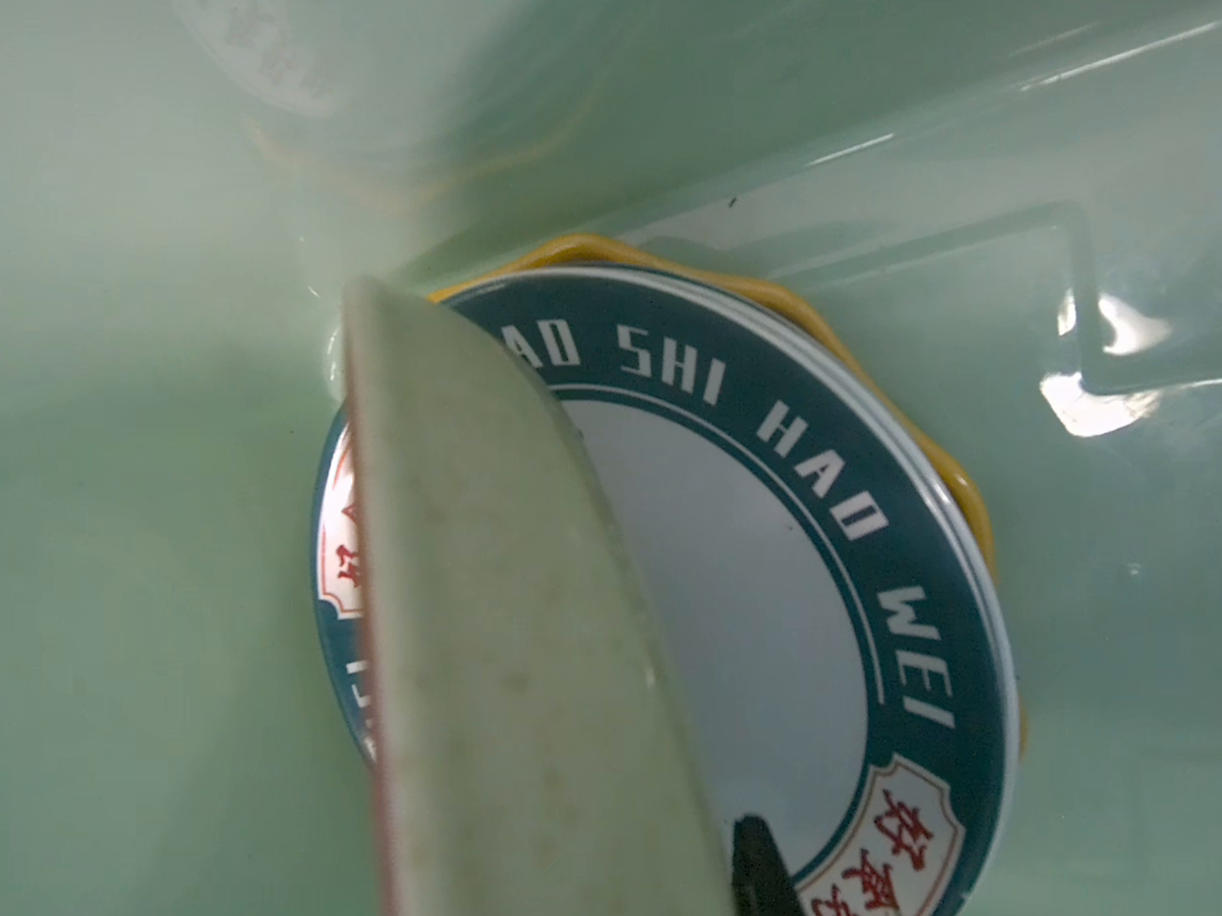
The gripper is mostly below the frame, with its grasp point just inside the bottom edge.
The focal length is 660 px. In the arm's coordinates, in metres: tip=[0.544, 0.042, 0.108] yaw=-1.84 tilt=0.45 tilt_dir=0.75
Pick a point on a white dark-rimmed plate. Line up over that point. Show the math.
White dark-rimmed plate: at (738, 574)
Where the gripper would land: (742, 680)
Gap right in the image ≈ -0.002 m
Gap up in the image ≈ 0.023 m
Image right, in the arm's axes = (cos(yaw), sin(yaw)) = (cos(-1.84), sin(-1.84)) = (-0.266, -0.964)
Image up, in the arm's axes = (-sin(yaw), cos(yaw)) = (0.964, -0.266)
Move = gap right × image right + gap up × image up = -0.002 × (-0.266, -0.964) + 0.023 × (0.964, -0.266) = (0.023, -0.004) m
New position = tip + move = (0.544, 0.042) + (0.023, -0.004) = (0.567, 0.038) m
Length of the move = √(0.023² + (-0.004)²) = 0.023 m
Lined up before moving (within 0.02 m)? 0.023 ≥ 0.02, so no
